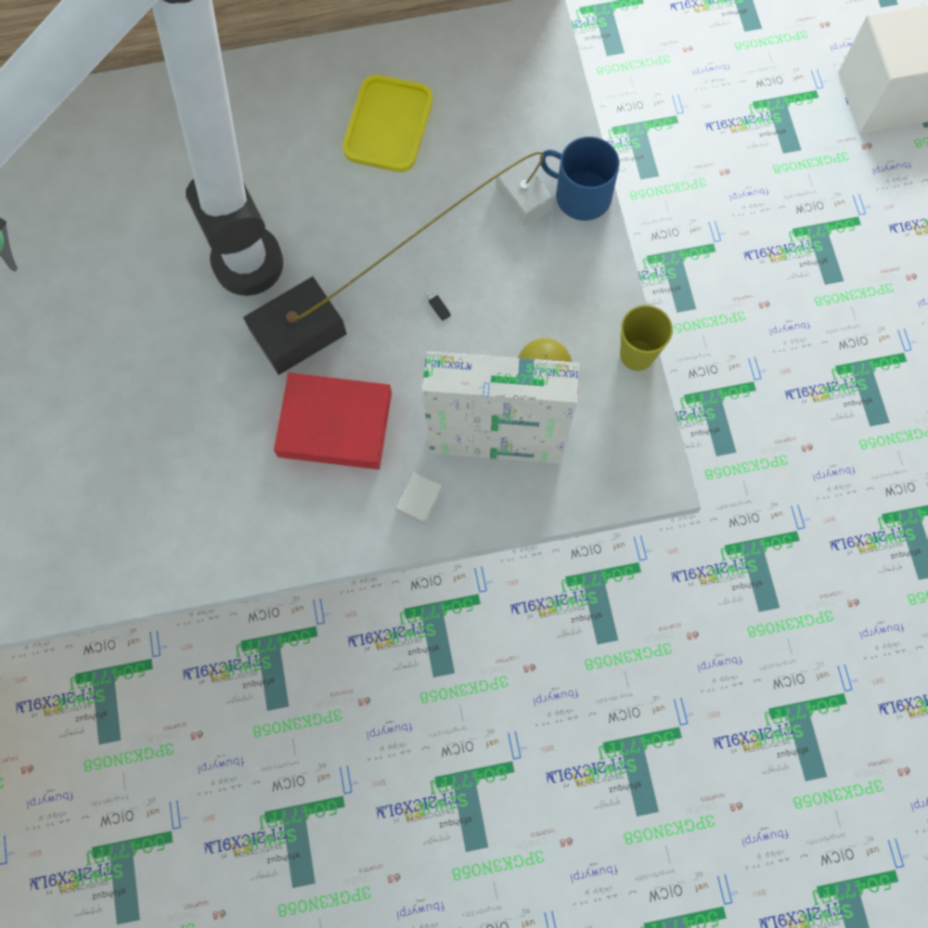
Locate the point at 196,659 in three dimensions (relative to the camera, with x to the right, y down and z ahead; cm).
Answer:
(-59.9, 43.7, 246.1)

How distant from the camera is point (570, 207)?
68.57 inches

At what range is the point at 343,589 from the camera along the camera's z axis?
2.501 metres

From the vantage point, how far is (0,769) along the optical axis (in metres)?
2.398

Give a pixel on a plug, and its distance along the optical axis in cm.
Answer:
(438, 305), 172.0 cm

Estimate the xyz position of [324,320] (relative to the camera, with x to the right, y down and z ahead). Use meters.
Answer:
(-0.211, -0.216, 1.659)

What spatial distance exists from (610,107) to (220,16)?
131.0 centimetres

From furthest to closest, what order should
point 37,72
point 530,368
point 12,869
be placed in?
point 12,869, point 530,368, point 37,72

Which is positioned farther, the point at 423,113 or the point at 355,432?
the point at 423,113

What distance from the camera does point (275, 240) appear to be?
172.5 centimetres

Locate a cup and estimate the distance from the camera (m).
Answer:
(644, 336), 1.691 m

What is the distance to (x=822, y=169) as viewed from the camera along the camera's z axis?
9.149 feet

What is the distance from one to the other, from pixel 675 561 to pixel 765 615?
0.231 meters

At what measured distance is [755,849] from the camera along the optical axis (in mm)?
2334

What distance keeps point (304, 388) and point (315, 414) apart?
0.148ft

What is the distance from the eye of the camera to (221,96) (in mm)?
1319

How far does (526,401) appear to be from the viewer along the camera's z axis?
1.399 m

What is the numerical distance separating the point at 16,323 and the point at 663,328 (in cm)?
100.6

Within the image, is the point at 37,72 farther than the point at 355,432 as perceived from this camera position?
No
